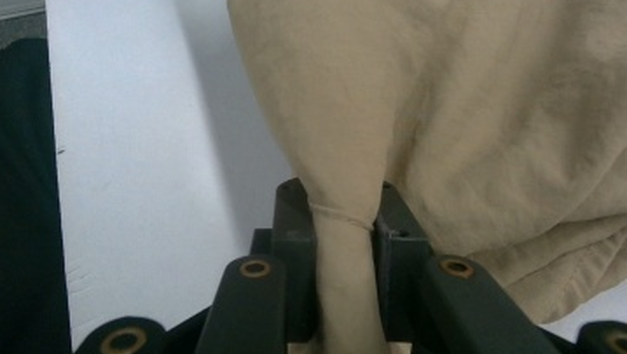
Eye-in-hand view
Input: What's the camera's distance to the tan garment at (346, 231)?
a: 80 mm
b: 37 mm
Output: a
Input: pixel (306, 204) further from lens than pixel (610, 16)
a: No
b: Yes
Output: a
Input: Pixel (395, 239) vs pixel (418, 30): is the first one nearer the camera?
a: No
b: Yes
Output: b
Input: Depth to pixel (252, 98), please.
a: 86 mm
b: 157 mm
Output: b
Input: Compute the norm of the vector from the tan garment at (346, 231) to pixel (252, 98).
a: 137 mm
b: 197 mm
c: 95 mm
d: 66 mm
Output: c
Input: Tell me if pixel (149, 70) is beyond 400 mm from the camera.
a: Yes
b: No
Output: b
